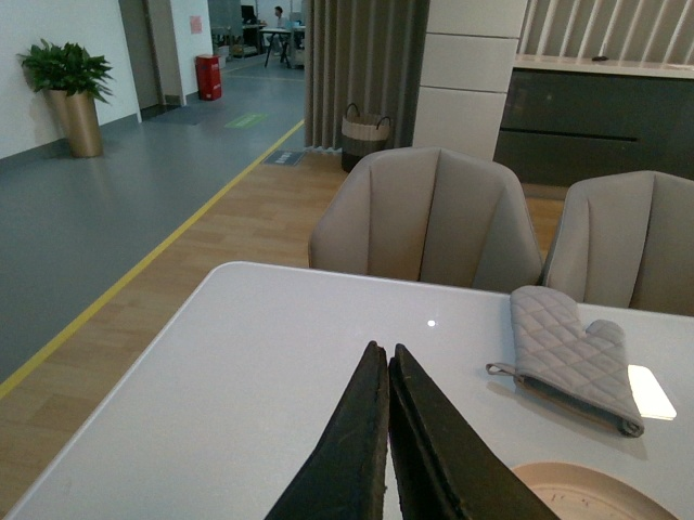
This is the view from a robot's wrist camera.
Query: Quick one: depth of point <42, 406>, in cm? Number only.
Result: 134.9
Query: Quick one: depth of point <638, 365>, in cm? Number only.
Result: 60.4
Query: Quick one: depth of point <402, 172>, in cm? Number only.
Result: 85.4
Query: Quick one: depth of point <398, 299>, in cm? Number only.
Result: 74.9
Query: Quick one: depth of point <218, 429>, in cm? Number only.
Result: 49.3
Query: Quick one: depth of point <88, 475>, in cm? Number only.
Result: 43.8
